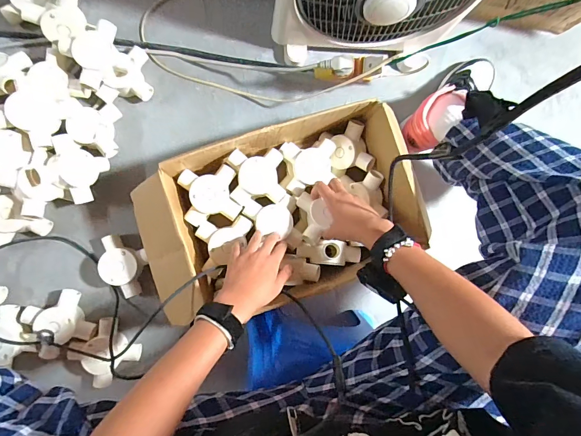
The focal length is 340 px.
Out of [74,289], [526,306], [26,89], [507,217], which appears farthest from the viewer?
[74,289]

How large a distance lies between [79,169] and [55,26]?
0.240m

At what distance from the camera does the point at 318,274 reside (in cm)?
59.5

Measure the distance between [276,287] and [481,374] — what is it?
0.274 metres

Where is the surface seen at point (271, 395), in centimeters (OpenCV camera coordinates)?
(-2.3, 21.9, 41.9)

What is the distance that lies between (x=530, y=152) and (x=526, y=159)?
0.047 feet

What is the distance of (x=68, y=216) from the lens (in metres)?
0.619

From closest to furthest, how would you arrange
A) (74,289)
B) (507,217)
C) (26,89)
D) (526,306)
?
(526,306) < (507,217) < (26,89) < (74,289)

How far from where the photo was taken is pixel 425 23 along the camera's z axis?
59.5cm

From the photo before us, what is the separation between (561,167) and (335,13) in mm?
403

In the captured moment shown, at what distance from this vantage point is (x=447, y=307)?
36.6 cm

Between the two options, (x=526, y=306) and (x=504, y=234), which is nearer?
(x=526, y=306)

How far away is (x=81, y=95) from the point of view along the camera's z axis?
0.601m

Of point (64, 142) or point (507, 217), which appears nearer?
point (507, 217)

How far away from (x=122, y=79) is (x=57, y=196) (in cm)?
23.3

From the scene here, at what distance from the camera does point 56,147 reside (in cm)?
56.4

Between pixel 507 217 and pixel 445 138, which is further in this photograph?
pixel 445 138

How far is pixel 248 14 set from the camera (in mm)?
671

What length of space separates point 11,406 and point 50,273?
27.6cm

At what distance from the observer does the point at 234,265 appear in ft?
1.611

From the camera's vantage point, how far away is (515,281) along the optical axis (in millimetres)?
372

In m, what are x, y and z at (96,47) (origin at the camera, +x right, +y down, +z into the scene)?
(-0.325, -0.286, 0.571)

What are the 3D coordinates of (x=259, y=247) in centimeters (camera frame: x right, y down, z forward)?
(-4.8, 4.5, 52.0)
